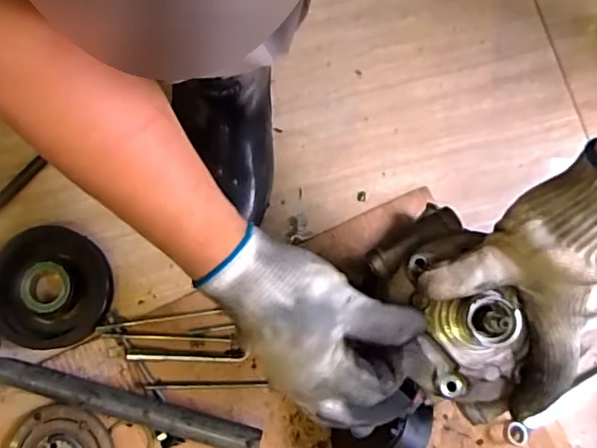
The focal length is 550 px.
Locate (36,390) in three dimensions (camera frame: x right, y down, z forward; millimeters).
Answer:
(-231, 148, 459)

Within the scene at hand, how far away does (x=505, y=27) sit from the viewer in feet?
1.98

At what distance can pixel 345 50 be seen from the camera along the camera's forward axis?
584 millimetres

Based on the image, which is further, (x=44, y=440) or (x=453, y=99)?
(x=453, y=99)

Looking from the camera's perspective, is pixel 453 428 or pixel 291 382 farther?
pixel 453 428

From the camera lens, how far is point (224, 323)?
1.668 ft

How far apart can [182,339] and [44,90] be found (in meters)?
0.29

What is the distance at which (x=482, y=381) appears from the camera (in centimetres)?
37.9

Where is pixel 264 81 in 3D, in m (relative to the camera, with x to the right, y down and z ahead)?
(-0.033, -0.129, 0.500)

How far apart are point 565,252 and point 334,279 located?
0.429 ft

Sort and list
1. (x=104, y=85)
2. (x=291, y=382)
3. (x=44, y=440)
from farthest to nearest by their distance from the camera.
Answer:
(x=44, y=440) → (x=291, y=382) → (x=104, y=85)

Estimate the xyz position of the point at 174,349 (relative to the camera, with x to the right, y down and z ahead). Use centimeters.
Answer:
(-11.6, 11.6, 49.9)

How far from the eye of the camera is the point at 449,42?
0.60 meters

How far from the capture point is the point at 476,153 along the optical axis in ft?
1.88

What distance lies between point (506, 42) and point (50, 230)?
501 mm

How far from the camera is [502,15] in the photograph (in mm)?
607

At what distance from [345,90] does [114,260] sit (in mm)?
291

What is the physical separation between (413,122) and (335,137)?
0.08 metres

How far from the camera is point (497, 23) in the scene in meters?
0.60

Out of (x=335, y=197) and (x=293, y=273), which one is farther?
(x=335, y=197)

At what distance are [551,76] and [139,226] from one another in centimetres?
46.3

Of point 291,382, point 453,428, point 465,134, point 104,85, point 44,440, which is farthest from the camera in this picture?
point 465,134

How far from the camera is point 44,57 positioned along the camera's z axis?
0.900 feet
